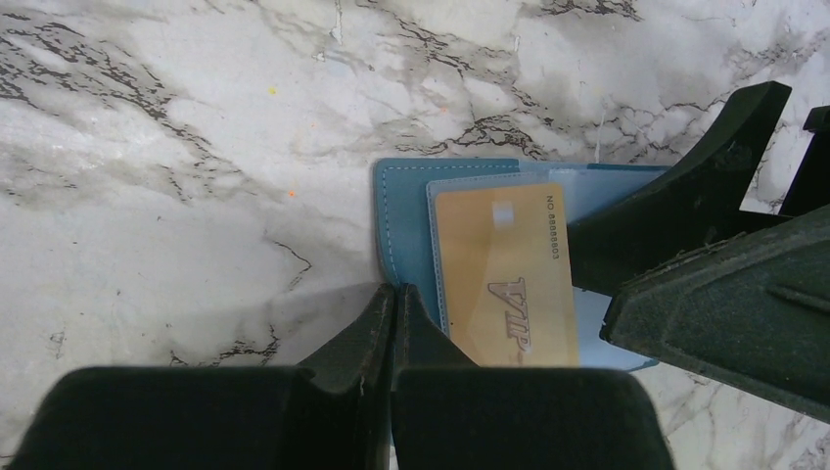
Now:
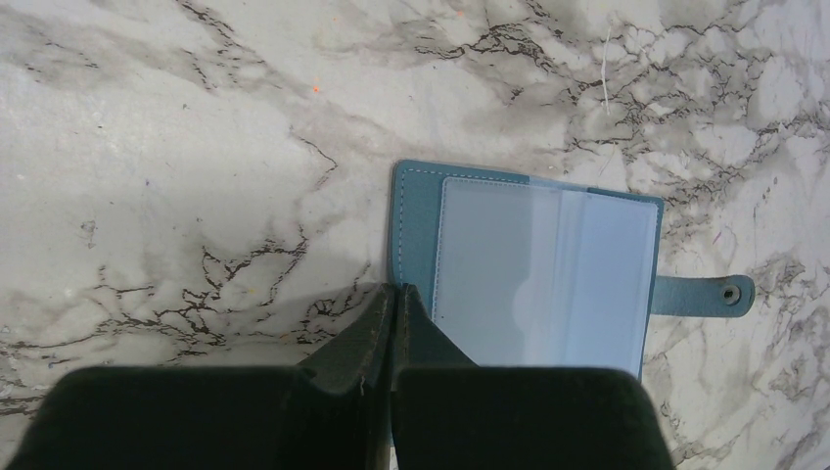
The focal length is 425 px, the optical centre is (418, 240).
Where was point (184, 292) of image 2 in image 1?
hidden
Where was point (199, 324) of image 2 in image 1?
hidden
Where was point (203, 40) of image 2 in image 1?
[180, 155]
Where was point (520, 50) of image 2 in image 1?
[507, 140]
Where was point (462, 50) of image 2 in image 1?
[445, 145]
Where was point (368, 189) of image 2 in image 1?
[343, 287]
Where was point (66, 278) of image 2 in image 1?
[31, 389]
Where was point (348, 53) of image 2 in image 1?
[326, 156]
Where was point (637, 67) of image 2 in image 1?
[634, 147]
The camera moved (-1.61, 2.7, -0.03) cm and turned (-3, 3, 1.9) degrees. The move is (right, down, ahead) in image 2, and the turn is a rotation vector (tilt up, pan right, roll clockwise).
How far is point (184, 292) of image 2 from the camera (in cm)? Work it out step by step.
In image 1: hidden, so can't triangulate
Depth ≈ 12.1 cm
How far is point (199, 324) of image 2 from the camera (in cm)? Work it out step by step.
In image 1: hidden, so can't triangulate
Depth ≈ 12.4 cm
